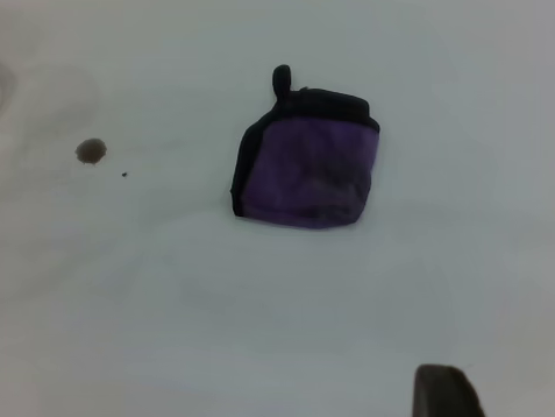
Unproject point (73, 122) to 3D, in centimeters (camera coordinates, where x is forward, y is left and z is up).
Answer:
(60.9, 17.5, 7.4)

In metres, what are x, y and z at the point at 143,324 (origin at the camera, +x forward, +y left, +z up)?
(0.505, 0.096, -0.083)

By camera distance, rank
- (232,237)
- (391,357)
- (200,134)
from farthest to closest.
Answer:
1. (200,134)
2. (232,237)
3. (391,357)

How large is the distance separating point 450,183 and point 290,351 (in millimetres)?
185

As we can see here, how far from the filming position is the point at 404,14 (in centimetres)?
65.7

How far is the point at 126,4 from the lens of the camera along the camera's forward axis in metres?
0.684

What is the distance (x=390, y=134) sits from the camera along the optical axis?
0.584 m

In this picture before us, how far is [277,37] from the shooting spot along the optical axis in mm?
650

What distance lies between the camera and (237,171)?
1.826 ft

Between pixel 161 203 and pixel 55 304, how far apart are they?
0.364 feet

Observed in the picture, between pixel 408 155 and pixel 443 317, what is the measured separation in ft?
0.463

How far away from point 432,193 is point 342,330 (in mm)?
134

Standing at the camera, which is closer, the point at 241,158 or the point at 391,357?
the point at 391,357

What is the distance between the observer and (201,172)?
0.573 metres

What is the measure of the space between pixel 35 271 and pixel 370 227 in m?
0.255

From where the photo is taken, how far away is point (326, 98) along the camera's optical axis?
23.38 inches

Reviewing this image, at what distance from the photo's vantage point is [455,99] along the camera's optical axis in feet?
1.967

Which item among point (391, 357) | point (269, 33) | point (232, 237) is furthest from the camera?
point (269, 33)

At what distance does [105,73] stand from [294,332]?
30.3 centimetres

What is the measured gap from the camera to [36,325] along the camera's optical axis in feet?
1.669

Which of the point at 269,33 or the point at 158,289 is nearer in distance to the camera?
the point at 158,289

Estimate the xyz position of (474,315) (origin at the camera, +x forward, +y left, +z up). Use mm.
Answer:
(496, -137, -74)
